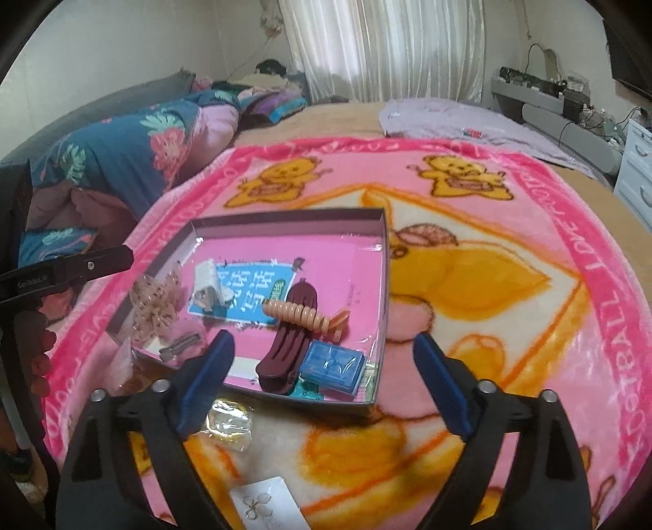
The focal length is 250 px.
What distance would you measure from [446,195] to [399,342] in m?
0.28

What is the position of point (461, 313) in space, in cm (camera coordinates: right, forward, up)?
(13.1, 20.9, -4.3)

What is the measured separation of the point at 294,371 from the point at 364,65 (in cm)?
270.9

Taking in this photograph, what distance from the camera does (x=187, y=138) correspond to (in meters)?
0.51

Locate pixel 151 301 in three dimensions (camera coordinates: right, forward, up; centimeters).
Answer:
(-21.0, 25.1, -4.1)

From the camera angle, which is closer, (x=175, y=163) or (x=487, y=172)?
(x=487, y=172)

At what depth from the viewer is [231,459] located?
0.14 metres

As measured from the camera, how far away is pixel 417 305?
0.23 metres

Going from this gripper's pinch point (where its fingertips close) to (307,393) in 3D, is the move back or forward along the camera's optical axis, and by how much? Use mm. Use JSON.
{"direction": "forward", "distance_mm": 50}

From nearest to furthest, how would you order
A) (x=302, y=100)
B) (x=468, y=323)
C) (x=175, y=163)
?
1. (x=468, y=323)
2. (x=175, y=163)
3. (x=302, y=100)

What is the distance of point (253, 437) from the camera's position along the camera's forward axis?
6.09 inches

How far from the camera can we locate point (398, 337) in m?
0.21

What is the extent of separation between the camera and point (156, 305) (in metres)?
0.25

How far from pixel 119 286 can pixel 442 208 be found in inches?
21.96

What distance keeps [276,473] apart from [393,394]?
10.8 cm

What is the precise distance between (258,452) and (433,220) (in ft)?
1.10

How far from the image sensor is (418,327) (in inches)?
8.29

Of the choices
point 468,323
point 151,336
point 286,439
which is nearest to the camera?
point 286,439

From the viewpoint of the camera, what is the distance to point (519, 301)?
0.656 ft

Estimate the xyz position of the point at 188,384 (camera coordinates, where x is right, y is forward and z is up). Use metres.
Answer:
(-0.047, 0.071, -0.041)

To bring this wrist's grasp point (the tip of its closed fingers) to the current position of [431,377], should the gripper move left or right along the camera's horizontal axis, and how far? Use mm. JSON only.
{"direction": "right", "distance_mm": 42}

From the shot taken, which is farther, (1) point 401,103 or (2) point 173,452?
(1) point 401,103

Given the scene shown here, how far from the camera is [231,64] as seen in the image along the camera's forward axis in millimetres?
1851

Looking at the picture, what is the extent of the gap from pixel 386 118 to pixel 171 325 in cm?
99.7

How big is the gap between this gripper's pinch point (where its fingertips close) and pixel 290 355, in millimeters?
77

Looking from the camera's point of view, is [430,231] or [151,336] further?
[430,231]

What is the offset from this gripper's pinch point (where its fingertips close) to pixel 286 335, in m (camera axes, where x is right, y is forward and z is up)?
(-0.034, 0.089, -0.024)
